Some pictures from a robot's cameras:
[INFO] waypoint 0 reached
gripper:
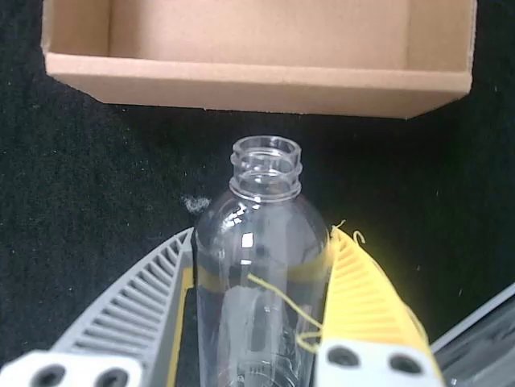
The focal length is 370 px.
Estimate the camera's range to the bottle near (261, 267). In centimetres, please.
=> Approximately 10.4 centimetres
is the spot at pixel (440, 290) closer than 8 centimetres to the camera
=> No
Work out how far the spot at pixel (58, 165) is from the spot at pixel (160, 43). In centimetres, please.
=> Approximately 8.4 centimetres
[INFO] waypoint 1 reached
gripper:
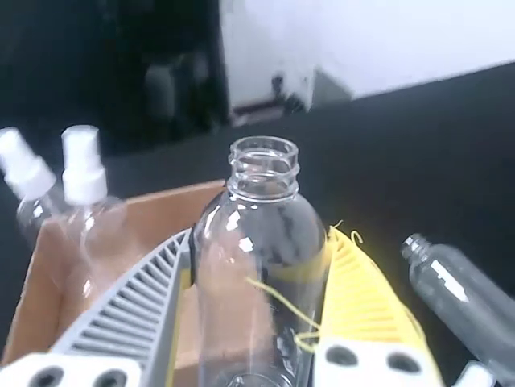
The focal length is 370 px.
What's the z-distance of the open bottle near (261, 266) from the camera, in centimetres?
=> Approximately 10.3 centimetres
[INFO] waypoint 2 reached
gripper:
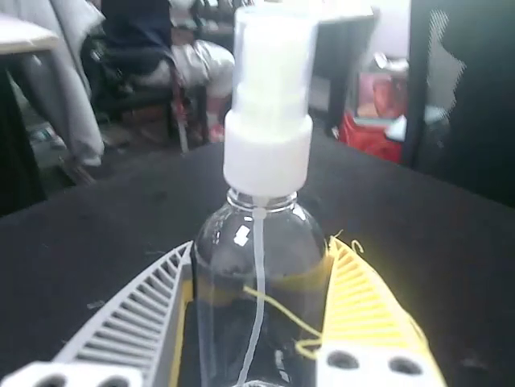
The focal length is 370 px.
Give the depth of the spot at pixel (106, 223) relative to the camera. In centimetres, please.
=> Approximately 31.4 centimetres
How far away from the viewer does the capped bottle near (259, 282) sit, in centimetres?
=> Approximately 10.3 centimetres
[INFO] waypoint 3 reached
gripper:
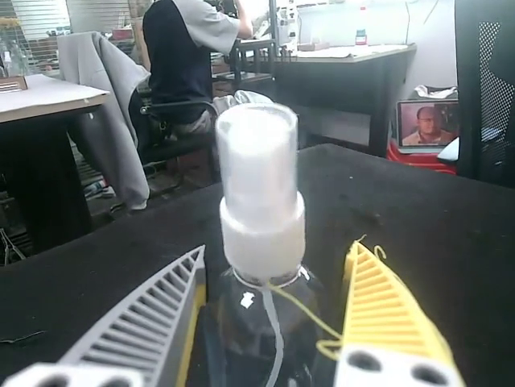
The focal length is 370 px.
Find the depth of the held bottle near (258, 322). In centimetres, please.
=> Approximately 10.6 centimetres
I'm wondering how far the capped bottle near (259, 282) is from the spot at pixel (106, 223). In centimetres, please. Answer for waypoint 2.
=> Approximately 24.5 centimetres
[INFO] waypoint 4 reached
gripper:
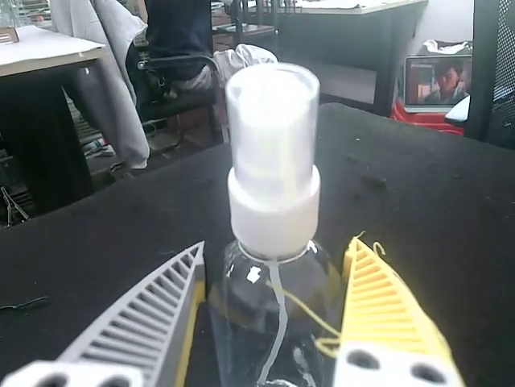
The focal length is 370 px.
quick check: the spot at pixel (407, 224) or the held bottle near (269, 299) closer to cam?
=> The held bottle near (269, 299)
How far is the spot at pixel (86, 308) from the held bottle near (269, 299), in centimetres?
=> Approximately 15.8 centimetres
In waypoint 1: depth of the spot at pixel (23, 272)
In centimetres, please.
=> Approximately 37.1 centimetres
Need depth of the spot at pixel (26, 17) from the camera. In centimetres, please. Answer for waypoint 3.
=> Approximately 197.2 centimetres
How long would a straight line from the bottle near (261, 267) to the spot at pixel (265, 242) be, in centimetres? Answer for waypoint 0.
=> Approximately 0.7 centimetres
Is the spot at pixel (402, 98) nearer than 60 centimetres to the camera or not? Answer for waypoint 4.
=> No
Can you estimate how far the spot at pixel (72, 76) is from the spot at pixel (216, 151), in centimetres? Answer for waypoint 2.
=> Approximately 111.4 centimetres
